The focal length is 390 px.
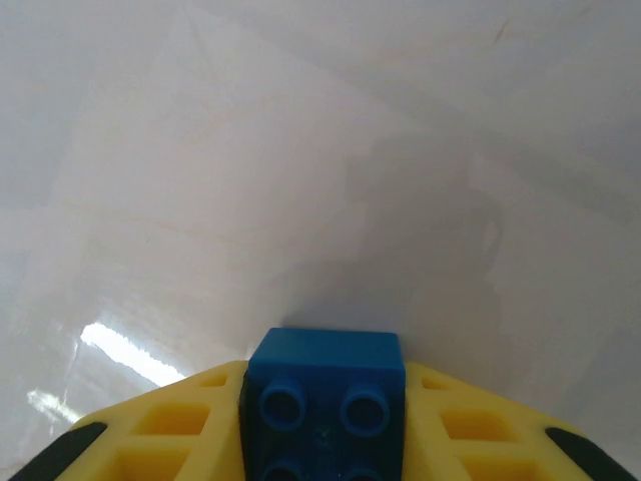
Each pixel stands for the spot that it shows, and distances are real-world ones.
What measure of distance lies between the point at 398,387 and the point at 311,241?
36 millimetres

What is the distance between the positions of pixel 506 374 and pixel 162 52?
0.108m

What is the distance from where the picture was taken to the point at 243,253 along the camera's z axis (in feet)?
0.313

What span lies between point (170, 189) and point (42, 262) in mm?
46

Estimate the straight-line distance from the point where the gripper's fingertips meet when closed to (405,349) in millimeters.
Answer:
21

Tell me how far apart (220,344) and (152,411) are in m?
0.031

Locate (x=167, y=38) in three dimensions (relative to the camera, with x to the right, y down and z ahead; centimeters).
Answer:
(-3.5, -4.7, 9.1)

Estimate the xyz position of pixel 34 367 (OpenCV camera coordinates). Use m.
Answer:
(-0.083, 0.037, 0.114)

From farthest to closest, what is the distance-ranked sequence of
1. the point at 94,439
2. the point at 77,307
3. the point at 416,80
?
the point at 77,307 → the point at 416,80 → the point at 94,439

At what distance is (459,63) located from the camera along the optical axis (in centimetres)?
7.9

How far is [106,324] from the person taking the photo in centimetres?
10.7

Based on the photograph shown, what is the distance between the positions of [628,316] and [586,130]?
0.128 ft

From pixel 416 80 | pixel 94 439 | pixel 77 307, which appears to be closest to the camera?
pixel 94 439

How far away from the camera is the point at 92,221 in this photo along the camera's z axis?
4.04 inches

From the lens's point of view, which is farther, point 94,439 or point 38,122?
point 38,122

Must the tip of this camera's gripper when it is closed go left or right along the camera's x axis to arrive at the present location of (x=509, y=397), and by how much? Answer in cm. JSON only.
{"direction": "right", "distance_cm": 4.2}

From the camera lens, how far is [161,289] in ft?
0.333

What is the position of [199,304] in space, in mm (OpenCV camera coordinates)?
(-30, 16, 100)

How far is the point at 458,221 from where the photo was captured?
84mm

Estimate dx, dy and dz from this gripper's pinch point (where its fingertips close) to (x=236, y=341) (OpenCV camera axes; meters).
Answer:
(-0.022, -0.008, 0.006)

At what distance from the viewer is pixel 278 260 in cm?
9.4

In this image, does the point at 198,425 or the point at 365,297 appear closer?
the point at 198,425

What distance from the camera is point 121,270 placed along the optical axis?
4.06 inches

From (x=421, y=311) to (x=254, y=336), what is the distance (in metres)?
0.041

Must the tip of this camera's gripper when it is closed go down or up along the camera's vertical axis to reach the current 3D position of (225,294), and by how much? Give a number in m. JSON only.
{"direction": "up", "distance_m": 0.020}

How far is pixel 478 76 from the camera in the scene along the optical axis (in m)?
0.079
